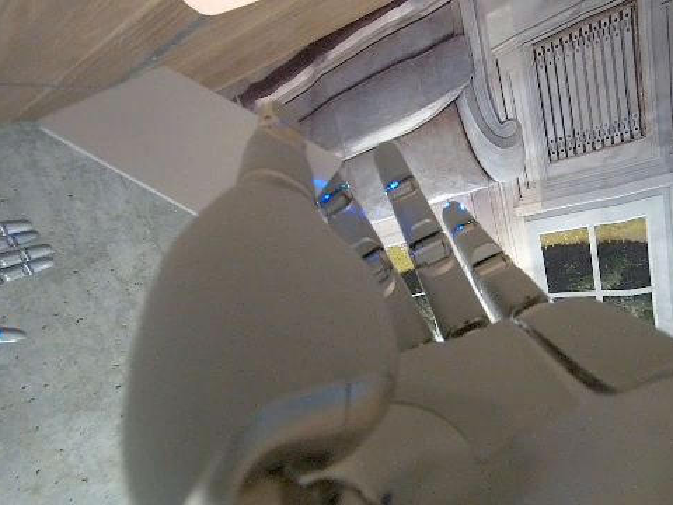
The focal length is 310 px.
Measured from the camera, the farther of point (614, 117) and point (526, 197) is point (526, 197).
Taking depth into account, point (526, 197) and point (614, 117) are 171 millimetres apart.
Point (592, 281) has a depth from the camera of 542 millimetres.
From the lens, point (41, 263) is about 491 millimetres away.
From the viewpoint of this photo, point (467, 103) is 577 millimetres away.
